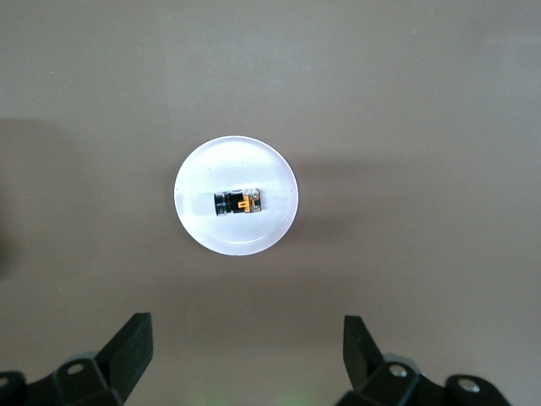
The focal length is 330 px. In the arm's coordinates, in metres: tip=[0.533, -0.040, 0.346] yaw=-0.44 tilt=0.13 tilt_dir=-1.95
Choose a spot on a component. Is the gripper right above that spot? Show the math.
Component: at (245, 200)
Going straight down, the gripper lands at: (261, 187)
Offset right in the picture ≈ -0.022 m
Offset up in the picture ≈ -0.014 m
Picture right, in the arm's axes = (cos(yaw), sin(yaw)) = (cos(-0.44), sin(-0.44)) = (0.905, -0.426)
Picture up, in the arm's axes = (-sin(yaw), cos(yaw)) = (0.426, 0.905)
Move = offset right × picture right + offset up × picture up = -0.022 × (0.905, -0.426) + (-0.014) × (0.426, 0.905) = (-0.026, -0.003) m
Target = tip + move = (0.533, -0.040) + (-0.026, -0.003) = (0.507, -0.043) m
Distance to move = √((-0.026)² + (-0.003)²) = 0.026 m
Lined up (within 0.02 m)? 0.026 ≥ 0.02, so no
